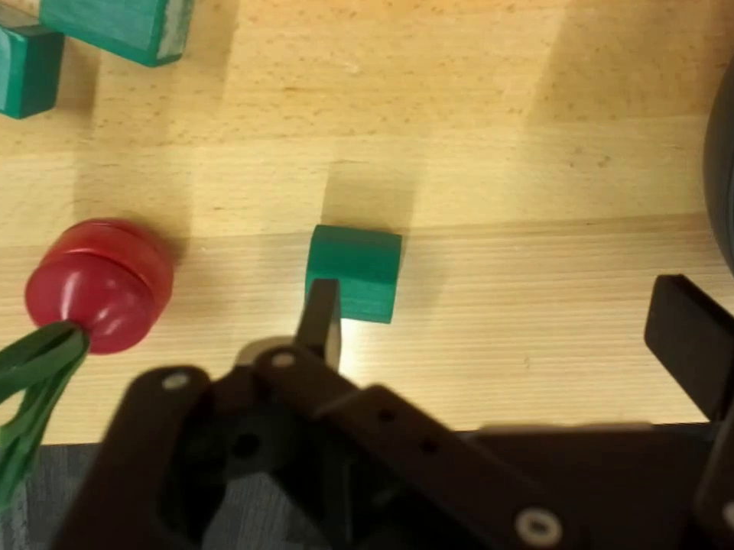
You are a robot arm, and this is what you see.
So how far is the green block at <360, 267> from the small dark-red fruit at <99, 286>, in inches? 3.9
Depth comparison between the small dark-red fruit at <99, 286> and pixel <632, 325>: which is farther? pixel <632, 325>
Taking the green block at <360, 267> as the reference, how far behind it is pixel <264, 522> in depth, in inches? 56.4
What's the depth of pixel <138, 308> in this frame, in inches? 9.1
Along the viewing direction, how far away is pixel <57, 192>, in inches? 10.2
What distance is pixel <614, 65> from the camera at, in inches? 8.4
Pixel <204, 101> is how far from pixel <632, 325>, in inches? 8.7
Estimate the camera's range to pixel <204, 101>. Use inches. 9.3
